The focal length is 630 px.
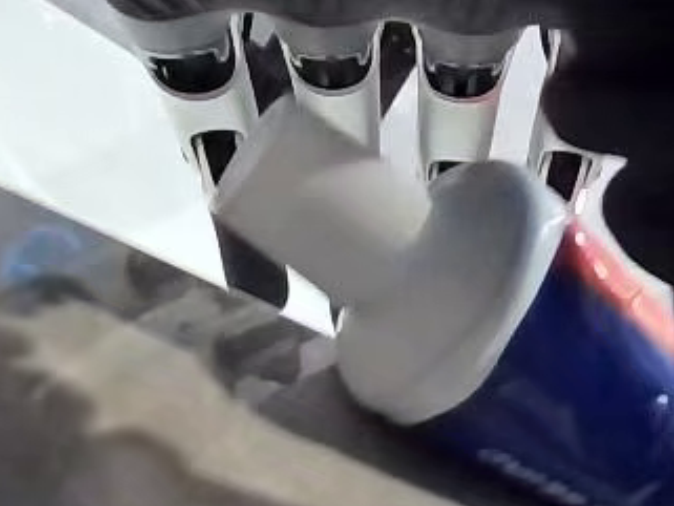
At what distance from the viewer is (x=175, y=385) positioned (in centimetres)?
9.3

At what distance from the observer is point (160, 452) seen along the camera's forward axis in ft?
0.301

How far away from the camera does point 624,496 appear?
0.078 meters

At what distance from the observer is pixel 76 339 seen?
89 mm

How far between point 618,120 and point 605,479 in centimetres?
5.4

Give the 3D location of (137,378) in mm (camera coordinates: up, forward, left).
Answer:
(-17, 92, 26)

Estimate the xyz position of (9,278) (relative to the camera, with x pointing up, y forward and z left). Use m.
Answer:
(-0.004, 0.091, 0.040)

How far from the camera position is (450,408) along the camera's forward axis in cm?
8.3

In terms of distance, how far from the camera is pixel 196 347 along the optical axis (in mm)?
93

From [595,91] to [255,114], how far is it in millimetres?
104

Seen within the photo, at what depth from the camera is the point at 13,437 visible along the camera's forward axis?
3.46 inches

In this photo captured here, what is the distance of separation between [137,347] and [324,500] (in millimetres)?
35

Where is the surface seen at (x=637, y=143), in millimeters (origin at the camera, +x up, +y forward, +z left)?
(9, 46, -23)

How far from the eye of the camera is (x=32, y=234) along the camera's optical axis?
9.8cm

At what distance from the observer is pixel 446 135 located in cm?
14.6
